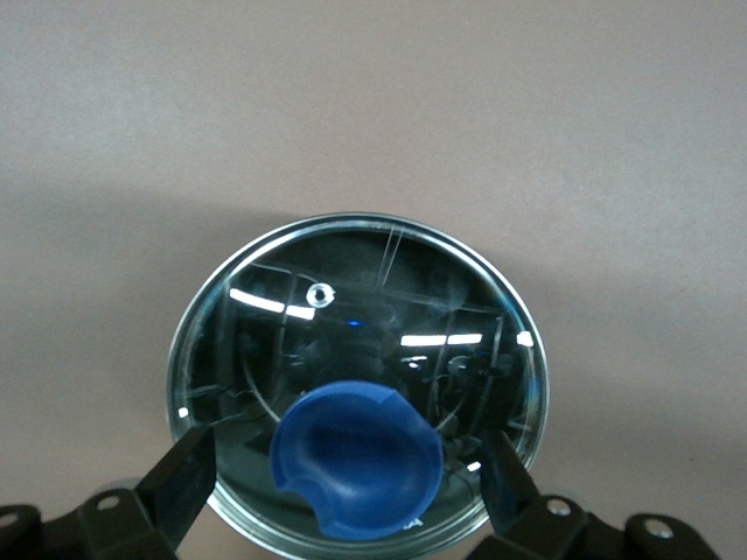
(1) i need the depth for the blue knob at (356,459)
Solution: It's 15.8 cm away.
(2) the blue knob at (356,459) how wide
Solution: Around 5.8 cm across.
